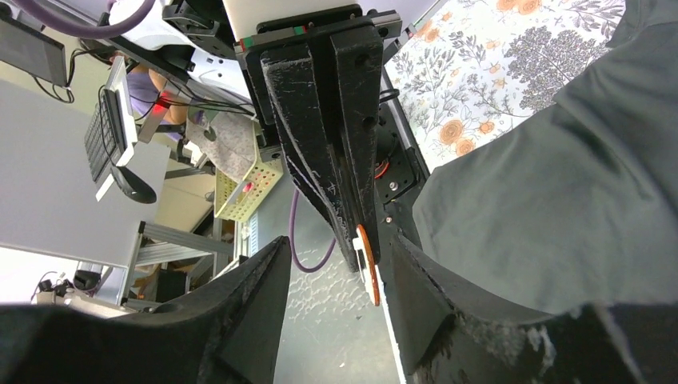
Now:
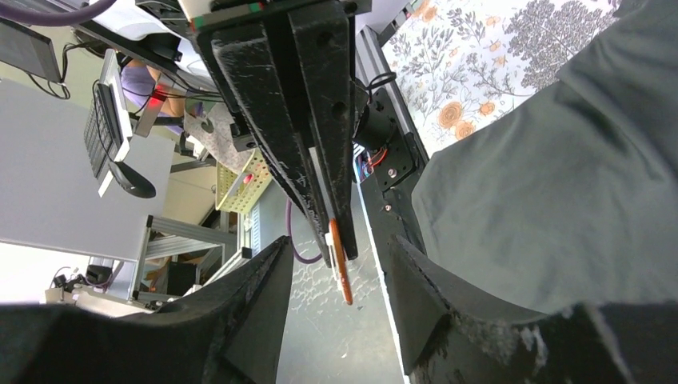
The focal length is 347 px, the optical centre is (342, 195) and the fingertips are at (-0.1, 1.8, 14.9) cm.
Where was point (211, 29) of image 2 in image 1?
[260, 48]
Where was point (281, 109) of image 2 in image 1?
[317, 122]
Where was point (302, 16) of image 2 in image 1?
[343, 39]
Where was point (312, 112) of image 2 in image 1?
[344, 125]
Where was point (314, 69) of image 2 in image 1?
[350, 86]
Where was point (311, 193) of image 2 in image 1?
[340, 200]
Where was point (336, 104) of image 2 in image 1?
[366, 118]
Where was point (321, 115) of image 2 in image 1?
[352, 128]
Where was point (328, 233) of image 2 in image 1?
[357, 238]
